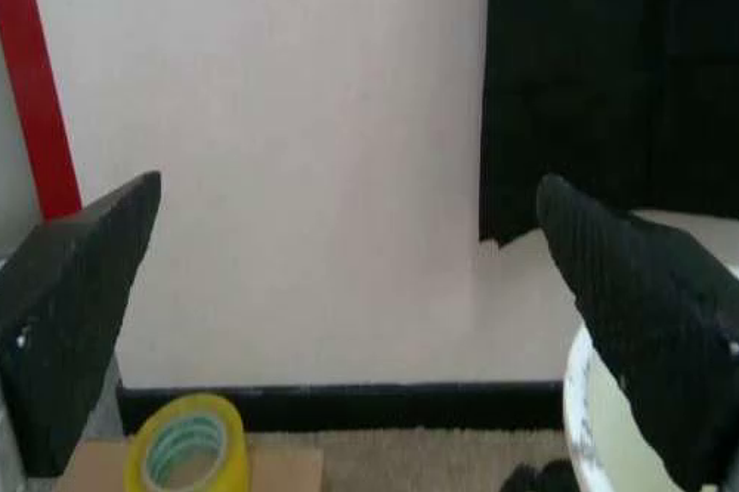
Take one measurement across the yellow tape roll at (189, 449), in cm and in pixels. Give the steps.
Actual span: about 12.7 cm
Edge pixels: (129, 452), (246, 447)
Span in pixels = sqrt((246 - 129)^2 + (452 - 447)^2) = 117 px
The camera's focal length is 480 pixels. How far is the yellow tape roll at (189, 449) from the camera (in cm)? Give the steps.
Depth = focal length * actual span / span in pixels = 480 * 12.7 / 117 = 52.1 cm
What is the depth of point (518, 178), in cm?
44.1
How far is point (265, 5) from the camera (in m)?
0.474
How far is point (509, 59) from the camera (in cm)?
41.2
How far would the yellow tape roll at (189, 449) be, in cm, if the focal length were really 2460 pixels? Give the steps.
Depth = focal length * actual span / span in pixels = 2460 * 12.7 / 117 = 267.0 cm
